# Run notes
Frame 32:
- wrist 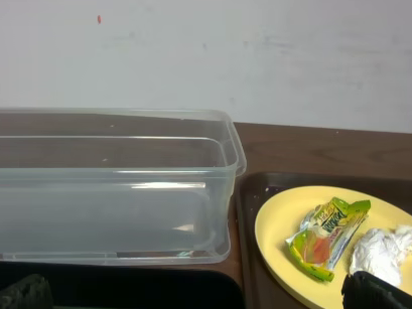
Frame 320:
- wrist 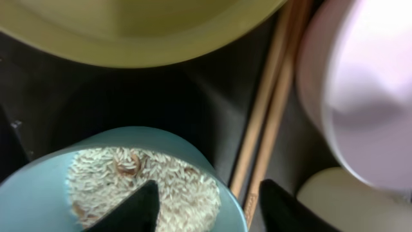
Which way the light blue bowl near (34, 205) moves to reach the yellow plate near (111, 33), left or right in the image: right.
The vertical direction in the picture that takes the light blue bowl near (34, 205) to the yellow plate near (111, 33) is up.
